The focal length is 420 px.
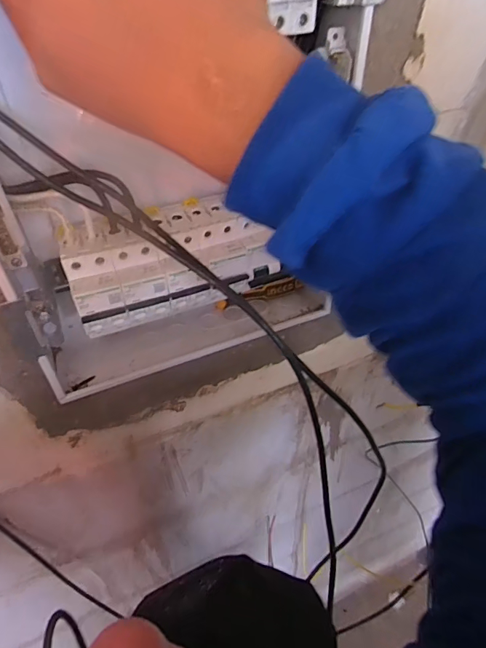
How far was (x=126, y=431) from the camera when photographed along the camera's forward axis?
0.456 metres

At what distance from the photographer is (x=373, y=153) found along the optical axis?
0.161 m

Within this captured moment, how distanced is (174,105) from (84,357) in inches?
12.34

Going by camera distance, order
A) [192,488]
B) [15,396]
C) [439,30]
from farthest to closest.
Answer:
[192,488]
[15,396]
[439,30]

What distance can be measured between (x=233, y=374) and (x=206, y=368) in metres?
0.035

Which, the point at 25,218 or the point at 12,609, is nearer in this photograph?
the point at 25,218

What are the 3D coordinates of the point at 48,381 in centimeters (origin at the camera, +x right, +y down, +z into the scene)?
(-16.9, 5.0, 36.7)

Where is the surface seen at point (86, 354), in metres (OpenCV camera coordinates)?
(-0.157, 0.031, 0.427)

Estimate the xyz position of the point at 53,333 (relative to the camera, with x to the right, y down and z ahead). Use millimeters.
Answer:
(-154, 8, 344)

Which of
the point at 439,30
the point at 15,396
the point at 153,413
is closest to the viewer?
the point at 439,30

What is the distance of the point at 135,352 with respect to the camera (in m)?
0.424

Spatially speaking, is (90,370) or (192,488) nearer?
(90,370)

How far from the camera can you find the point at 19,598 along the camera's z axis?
1.918 feet

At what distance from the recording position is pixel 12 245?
0.296 m

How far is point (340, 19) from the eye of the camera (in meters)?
0.305

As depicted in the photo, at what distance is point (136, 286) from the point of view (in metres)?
0.338

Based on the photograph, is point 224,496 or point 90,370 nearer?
point 90,370

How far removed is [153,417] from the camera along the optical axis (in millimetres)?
458

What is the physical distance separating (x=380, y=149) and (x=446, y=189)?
1.16 inches

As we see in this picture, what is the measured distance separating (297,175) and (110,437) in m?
0.373

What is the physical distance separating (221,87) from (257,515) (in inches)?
27.77

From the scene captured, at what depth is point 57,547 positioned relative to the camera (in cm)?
53.7

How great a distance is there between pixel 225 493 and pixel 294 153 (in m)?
0.572
